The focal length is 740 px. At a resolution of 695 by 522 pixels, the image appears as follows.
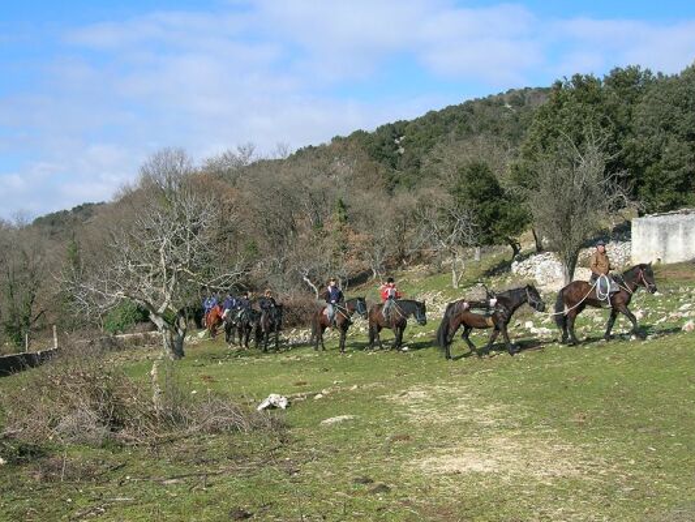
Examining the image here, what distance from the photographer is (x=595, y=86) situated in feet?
133

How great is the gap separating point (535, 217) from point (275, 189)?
2782cm

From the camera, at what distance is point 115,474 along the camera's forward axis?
30.1 ft

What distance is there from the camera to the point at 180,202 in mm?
34879

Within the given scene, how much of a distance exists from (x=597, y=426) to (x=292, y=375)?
936 cm

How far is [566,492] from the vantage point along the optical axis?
7.84m

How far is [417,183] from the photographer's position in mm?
67017

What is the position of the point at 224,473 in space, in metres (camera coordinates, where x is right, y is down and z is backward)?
(-1.49, 2.58, -9.01)

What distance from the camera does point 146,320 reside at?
134ft

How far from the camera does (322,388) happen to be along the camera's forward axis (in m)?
16.0

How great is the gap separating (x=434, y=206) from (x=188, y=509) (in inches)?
1631

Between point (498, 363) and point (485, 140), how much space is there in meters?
52.0

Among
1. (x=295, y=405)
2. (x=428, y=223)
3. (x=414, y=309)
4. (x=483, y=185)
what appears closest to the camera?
(x=295, y=405)

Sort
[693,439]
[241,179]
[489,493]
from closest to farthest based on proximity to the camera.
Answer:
[489,493], [693,439], [241,179]

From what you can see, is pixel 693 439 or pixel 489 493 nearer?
pixel 489 493

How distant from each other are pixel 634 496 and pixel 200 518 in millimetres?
4386

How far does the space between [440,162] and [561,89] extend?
24.1 m

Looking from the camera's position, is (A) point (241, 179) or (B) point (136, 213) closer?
(B) point (136, 213)

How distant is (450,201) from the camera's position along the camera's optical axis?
4325cm

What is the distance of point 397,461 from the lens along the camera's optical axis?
9.28 m

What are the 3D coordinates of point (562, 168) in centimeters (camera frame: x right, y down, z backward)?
(936, -400, -3257)

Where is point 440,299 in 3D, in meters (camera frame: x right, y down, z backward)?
(4.39, 1.83, -35.41)

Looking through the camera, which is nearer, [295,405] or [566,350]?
[295,405]
